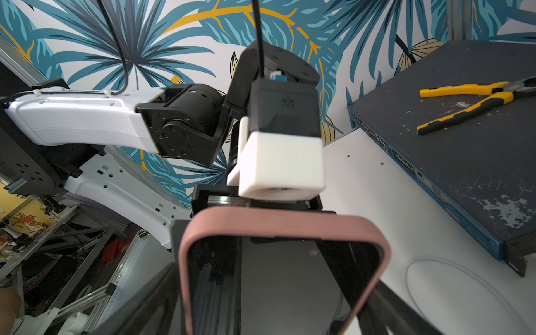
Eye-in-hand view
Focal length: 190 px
Q1. If the end effector should aim straight at the pink case seen at column 233, row 221, what in-plane move is needed?
A1. left by 9 millimetres / up by 49 millimetres

